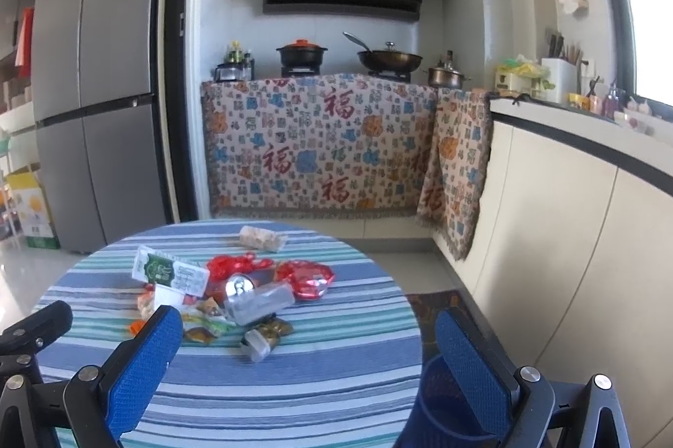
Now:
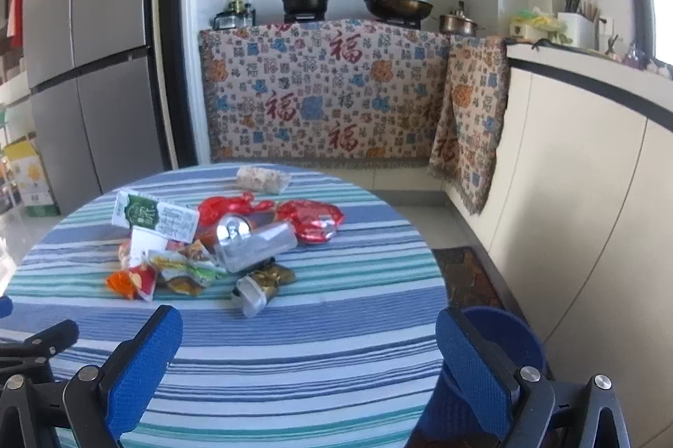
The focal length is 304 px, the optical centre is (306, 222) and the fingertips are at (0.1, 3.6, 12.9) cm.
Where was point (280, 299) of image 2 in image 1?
[281, 347]
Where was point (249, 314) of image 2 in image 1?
[256, 360]
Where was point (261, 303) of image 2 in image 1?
[265, 351]
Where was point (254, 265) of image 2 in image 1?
[259, 319]
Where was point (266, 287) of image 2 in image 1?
[270, 338]
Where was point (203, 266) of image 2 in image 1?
[216, 320]
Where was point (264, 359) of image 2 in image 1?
[267, 396]
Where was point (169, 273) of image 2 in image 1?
[188, 325]
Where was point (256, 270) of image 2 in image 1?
[261, 323]
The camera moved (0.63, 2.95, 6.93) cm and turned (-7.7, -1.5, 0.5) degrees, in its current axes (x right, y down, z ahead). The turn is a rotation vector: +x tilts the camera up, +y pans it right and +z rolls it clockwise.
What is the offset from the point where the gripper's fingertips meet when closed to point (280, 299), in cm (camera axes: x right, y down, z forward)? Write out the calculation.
In image 1: (281, 347)
Lens distortion: too large to triangulate
Estimated depth ≈ 33.0 cm
Right of the camera ≈ -2.9 cm
Down from the camera ≈ 8.6 cm
From the fingertips = (right, down, depth) - fingertips = (-2.9, 8.6, 33.0) - (0.1, 3.6, 12.9) = (-3.0, 5.0, 20.1) cm
Between the fingers? no
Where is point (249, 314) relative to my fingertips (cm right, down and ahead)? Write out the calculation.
In image 1: (256, 360)
Lens distortion: too large to triangulate
Estimated depth ≈ 29.6 cm
Right of the camera ≈ -5.8 cm
Down from the camera ≈ 9.4 cm
From the fingertips = (right, down, depth) - fingertips = (-5.8, 9.4, 29.6) - (0.1, 3.6, 12.9) = (-5.9, 5.8, 16.7) cm
Between the fingers? no
